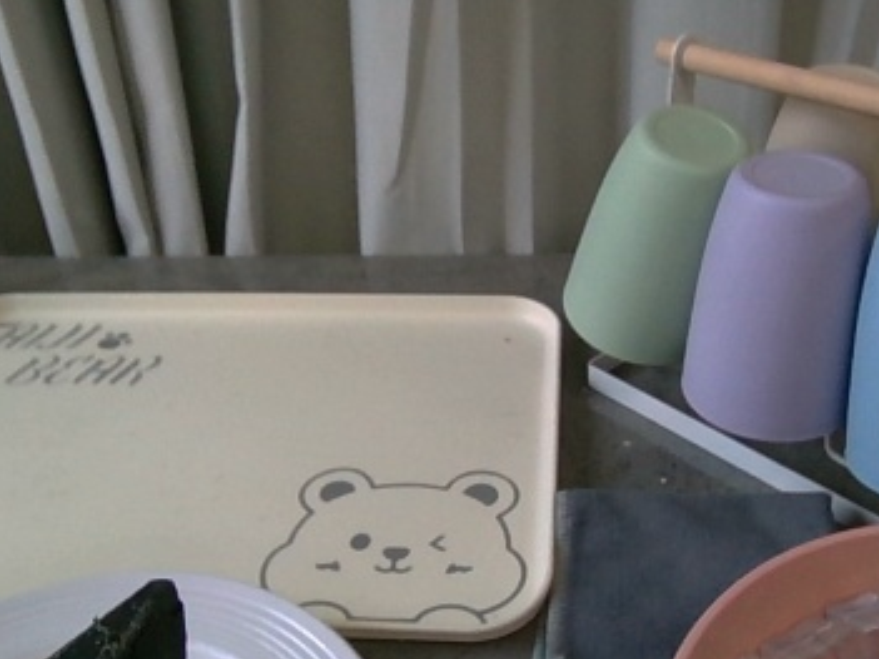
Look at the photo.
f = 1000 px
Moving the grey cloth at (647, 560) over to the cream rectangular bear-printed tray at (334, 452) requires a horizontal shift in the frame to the left.
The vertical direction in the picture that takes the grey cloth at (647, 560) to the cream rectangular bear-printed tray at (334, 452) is up.
